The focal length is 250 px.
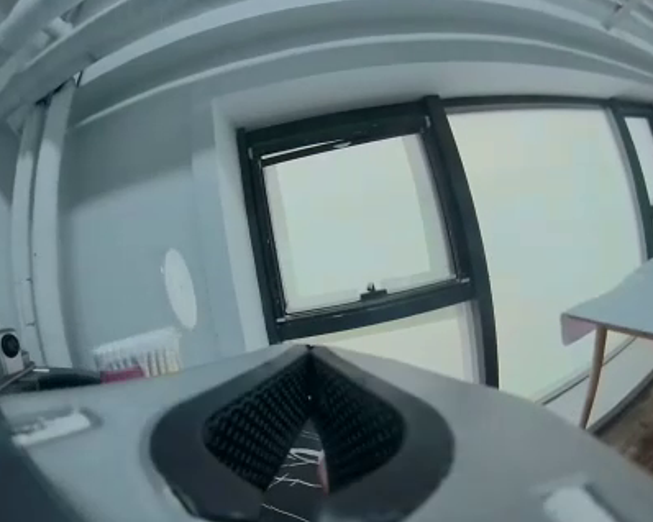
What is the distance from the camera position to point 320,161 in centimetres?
104.9

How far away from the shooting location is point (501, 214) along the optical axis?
1.078 metres

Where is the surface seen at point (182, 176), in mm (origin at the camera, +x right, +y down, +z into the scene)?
(-492, -278, 734)

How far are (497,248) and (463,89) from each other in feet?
2.583

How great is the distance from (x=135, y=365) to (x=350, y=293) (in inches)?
40.02

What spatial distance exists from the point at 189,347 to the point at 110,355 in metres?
0.751

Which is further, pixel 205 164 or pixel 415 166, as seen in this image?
pixel 415 166

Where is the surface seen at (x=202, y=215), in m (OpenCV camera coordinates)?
(-0.395, -0.136, 0.724)

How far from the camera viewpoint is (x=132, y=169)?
737mm

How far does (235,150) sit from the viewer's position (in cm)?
93.0

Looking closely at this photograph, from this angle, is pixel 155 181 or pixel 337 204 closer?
pixel 155 181

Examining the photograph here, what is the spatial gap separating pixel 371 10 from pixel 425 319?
1313mm

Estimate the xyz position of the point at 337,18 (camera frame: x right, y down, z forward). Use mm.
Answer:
(53, -908, 675)

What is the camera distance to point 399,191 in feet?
3.542

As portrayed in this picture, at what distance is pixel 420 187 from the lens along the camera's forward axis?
1080 millimetres

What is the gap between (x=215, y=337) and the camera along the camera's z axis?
0.743 m

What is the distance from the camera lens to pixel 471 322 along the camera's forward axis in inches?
42.30

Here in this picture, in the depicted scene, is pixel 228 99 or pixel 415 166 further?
pixel 415 166

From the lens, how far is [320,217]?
107.7cm

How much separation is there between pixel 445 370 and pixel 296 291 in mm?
807

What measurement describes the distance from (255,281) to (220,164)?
46.0 centimetres
